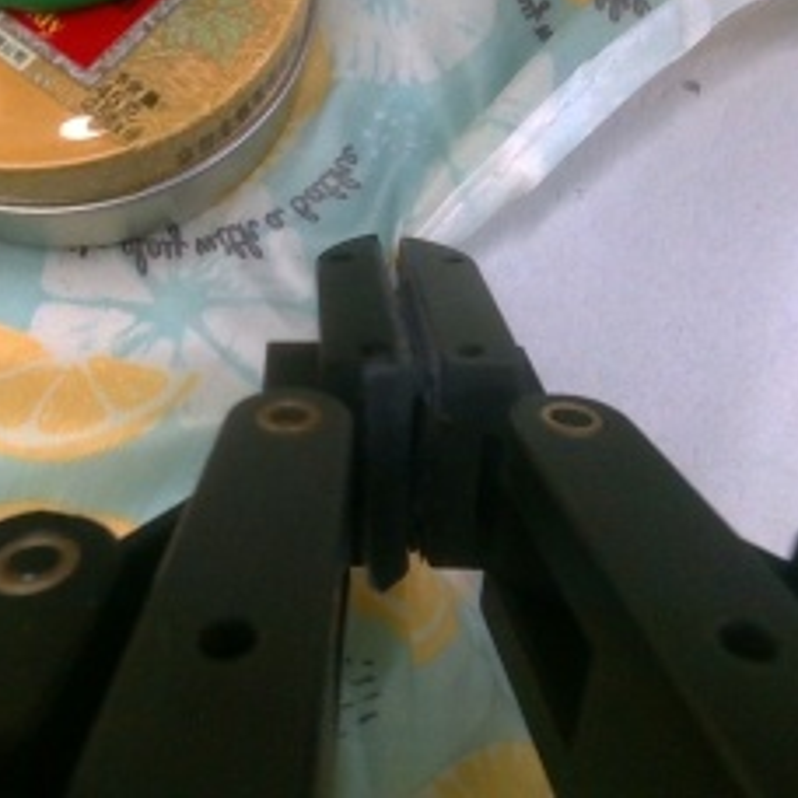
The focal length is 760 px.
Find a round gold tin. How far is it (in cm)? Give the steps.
Location: (75, 124)
Edges: (35, 15), (35, 243)
Span in the image = 243 − 15 = 228 px
True span ≈ 2.9 cm
Distance = focal length × true span ÷ span in the image = 760 × 2.9 ÷ 228 = 9.7 cm
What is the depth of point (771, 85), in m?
0.126
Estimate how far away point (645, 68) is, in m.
0.119
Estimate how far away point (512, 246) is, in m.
0.114
